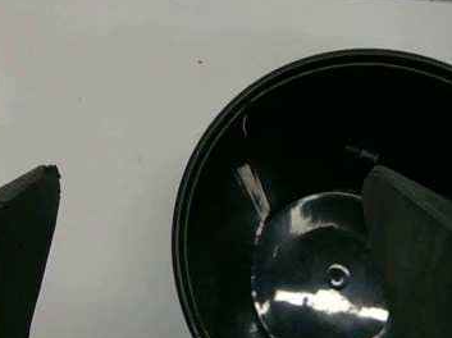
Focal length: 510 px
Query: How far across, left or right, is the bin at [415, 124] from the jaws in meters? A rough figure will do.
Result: Right by 0.15 metres.
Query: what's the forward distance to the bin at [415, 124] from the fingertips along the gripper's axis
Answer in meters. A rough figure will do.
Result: Around 0.15 metres.
